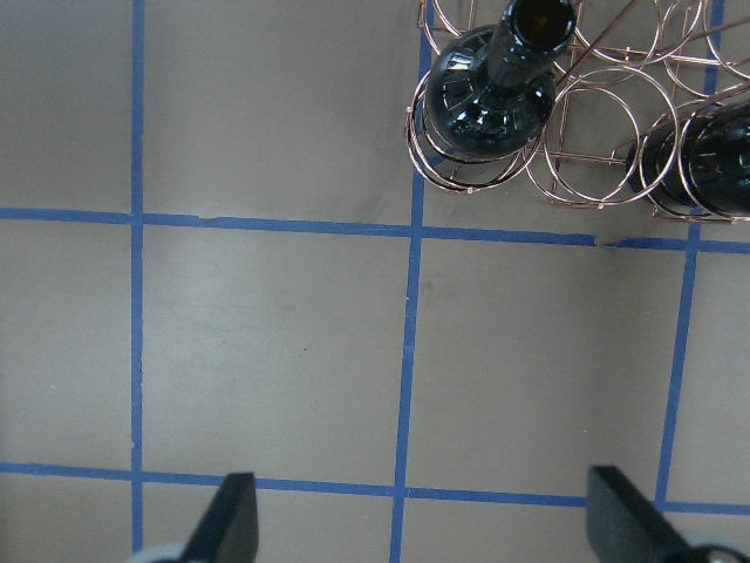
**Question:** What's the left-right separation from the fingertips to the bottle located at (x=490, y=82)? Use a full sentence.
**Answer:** I need to move sideways to line up with the bottle located at (x=490, y=82), and the move is 42 millimetres to the right.

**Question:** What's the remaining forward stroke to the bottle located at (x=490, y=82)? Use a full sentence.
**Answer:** To be level with the bottle located at (x=490, y=82), the gripper must still advance 117 millimetres.

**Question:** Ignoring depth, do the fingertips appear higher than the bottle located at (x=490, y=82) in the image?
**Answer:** No.

